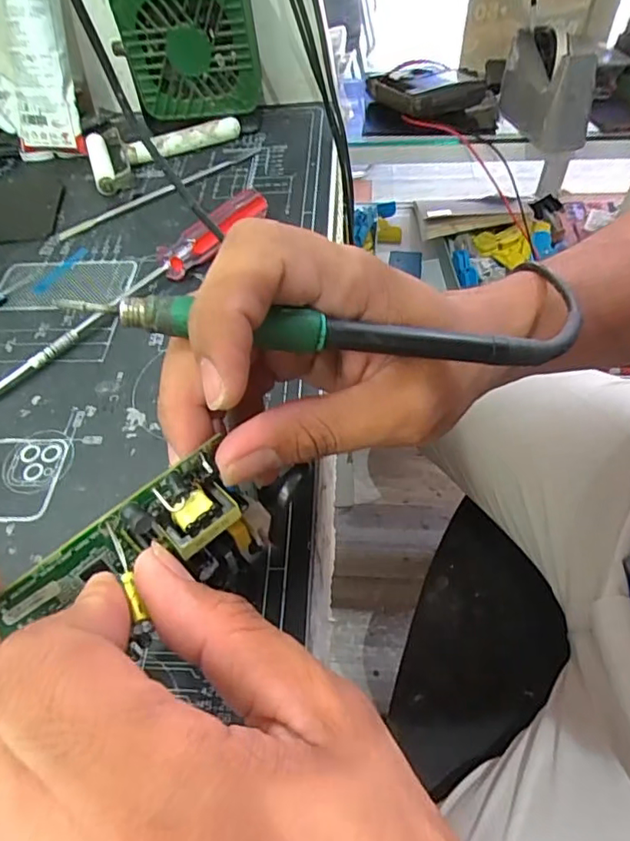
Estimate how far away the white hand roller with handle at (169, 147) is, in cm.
42.6
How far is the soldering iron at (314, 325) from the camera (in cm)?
17.4
